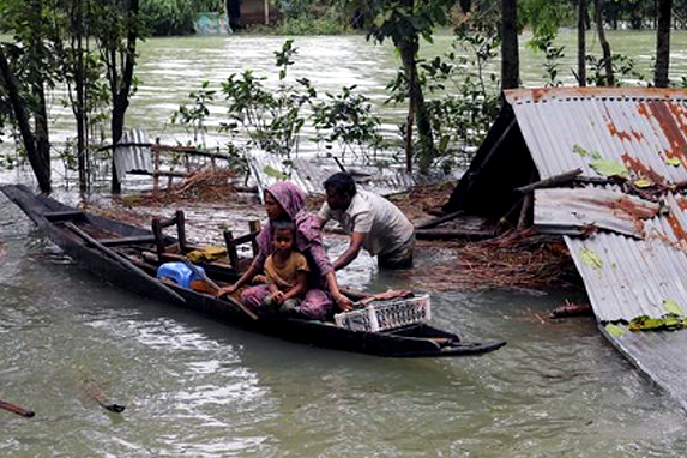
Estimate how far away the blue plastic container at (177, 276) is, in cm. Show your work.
Opposite edges: (158, 266), (193, 279)
True span ≈ 30.1 cm
Span in pixels = sqrt((193 - 158)^2 + (279 - 266)^2) = 37 px
Focal length ≈ 1110 px
Distance = focal length * true span / span in pixels = 1110 * 30.1 / 37 = 903.0 cm
